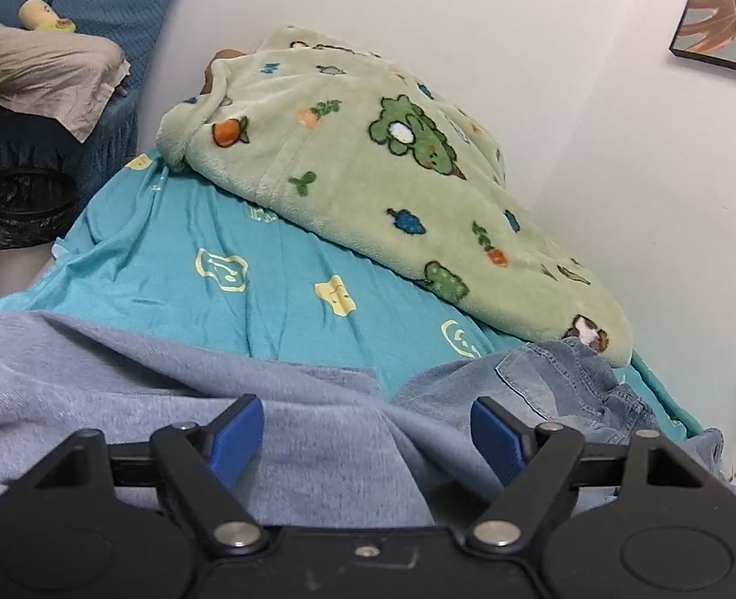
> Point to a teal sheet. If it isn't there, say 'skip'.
[216, 227]
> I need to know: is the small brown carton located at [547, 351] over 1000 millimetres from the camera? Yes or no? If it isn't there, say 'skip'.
skip
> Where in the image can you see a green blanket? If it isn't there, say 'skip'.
[388, 180]
